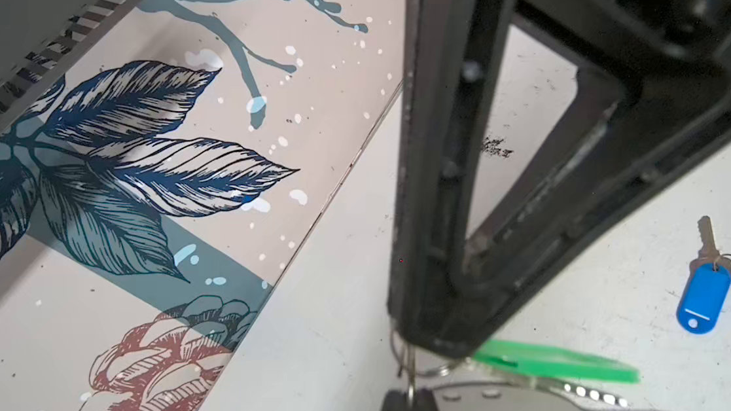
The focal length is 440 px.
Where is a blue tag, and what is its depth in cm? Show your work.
Location: (698, 311)
Edges: (689, 332), (717, 267)
Apparent size = sqrt((717 - 689)^2 + (332 - 267)^2) = 71 px
Physical size: about 4.6 cm
Distance = focal length * physical size / apparent size = 440 * 4.6 / 71 = 28.5 cm
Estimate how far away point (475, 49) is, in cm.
6.4
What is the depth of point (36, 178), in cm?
43.6
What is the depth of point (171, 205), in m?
0.52
